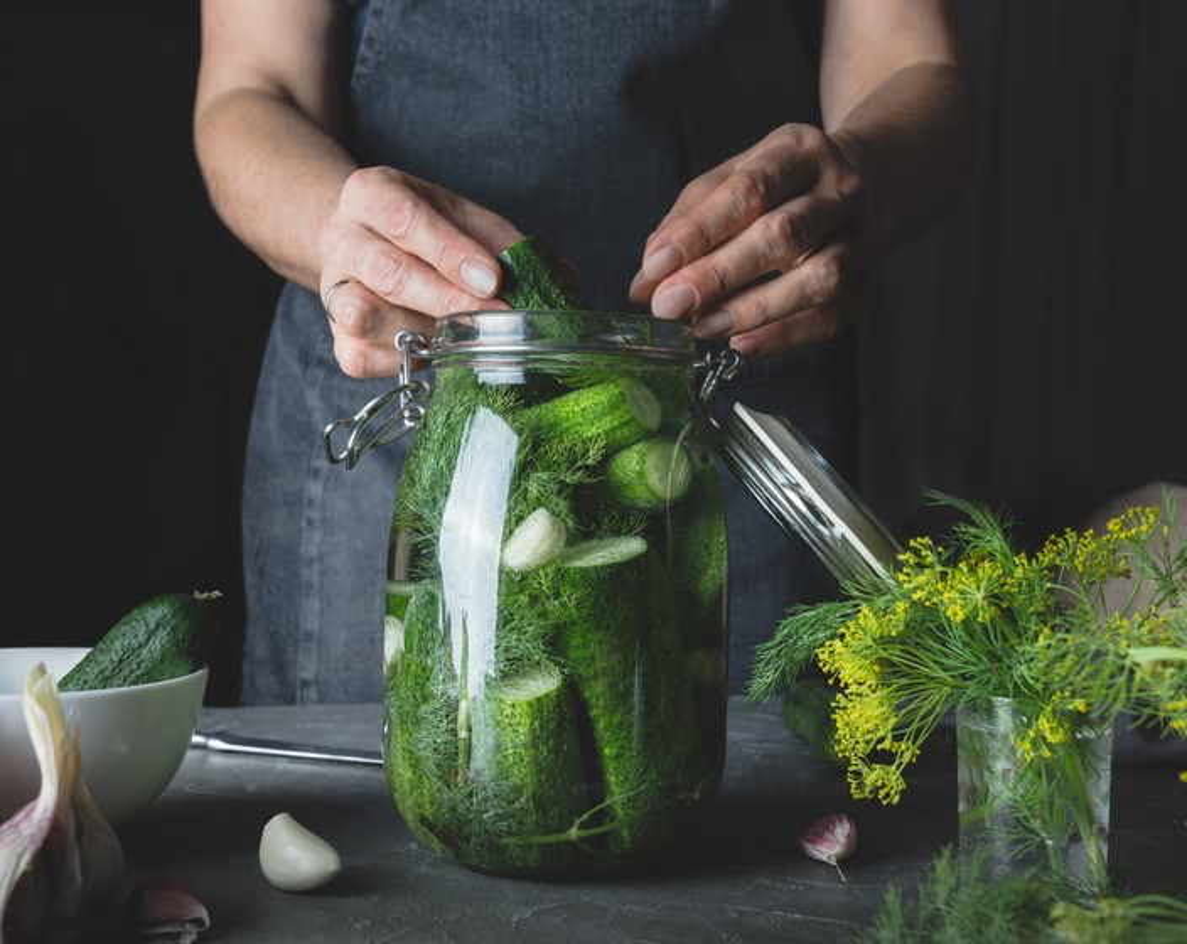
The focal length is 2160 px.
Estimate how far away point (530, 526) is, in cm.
79.0
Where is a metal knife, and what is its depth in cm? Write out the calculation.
Position in the image: (282, 749)
Edges: (191, 739), (381, 759)
Span in pixels = √((381 - 191)² + (759 - 739)²) = 191 px
Real span ≈ 8.9 cm
Distance from the camera = focal length × real span / span in pixels = 2160 × 8.9 / 191 = 100.6 cm
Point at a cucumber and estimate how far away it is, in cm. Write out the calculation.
Position in the image: (628, 688)
Edges: (604, 540), (658, 847)
Span in pixels = √((658 - 604)² + (847 - 540)²) = 312 px
Real span ≈ 11.5 cm
Distance from the camera = focal length × real span / span in pixels = 2160 × 11.5 / 312 = 79.6 cm
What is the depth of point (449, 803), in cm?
81.1
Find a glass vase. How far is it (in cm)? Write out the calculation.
Position in the image: (1032, 796)
Edges: (961, 707), (1105, 887)
Span in pixels = √((1105 - 961)² + (887 - 707)²) = 231 px
Real span ≈ 8.5 cm
Distance from the camera = focal length × real span / span in pixels = 2160 × 8.5 / 231 = 79.5 cm
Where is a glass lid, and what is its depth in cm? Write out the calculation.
Position in the image: (805, 494)
Edges: (710, 413), (884, 573)
Span in pixels = √((884 - 710)² + (573 - 413)²) = 236 px
Real span ≈ 9.4 cm
Distance from the camera = focal length × real span / span in pixels = 2160 × 9.4 / 236 = 86.0 cm
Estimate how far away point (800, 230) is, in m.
1.02
